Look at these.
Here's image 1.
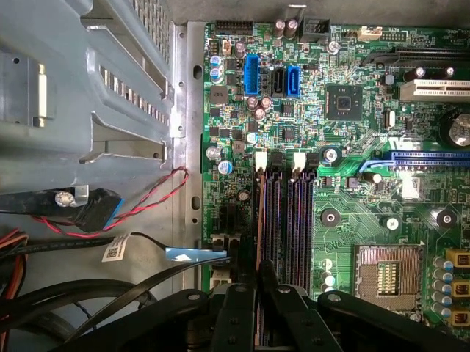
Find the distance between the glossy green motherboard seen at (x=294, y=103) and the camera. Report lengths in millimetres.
177 mm
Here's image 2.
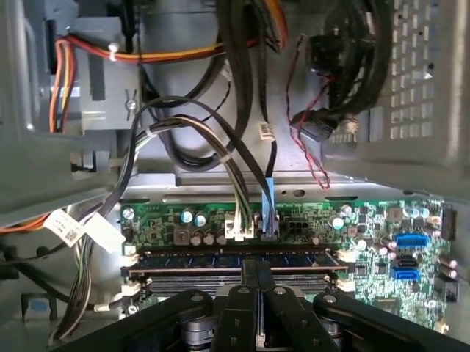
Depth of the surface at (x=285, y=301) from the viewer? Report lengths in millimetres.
103 mm
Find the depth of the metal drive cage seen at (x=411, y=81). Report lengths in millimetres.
105 mm
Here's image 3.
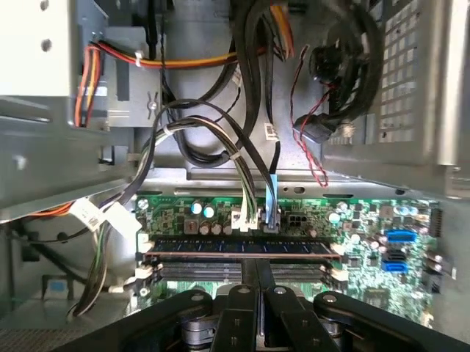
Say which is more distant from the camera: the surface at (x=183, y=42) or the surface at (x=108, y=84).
the surface at (x=183, y=42)
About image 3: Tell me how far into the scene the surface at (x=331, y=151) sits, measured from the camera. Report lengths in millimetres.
210 mm
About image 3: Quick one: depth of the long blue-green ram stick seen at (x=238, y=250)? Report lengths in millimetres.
209 mm
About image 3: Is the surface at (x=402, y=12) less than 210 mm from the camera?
yes
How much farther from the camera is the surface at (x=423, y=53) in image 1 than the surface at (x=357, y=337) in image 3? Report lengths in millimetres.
69 mm
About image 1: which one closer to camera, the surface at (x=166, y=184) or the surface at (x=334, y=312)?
the surface at (x=334, y=312)
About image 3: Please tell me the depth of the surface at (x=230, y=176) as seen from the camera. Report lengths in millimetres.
236 mm
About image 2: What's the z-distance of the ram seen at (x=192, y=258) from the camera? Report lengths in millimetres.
196 mm
